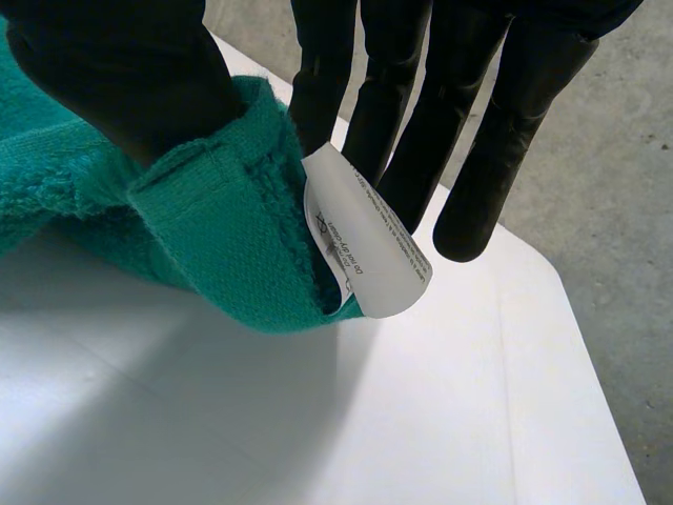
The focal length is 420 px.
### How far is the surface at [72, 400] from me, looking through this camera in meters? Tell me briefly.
0.157 metres or so.

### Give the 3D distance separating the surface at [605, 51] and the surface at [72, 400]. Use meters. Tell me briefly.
0.651 metres or so.

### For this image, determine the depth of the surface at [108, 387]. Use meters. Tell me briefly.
Roughly 0.167 metres.

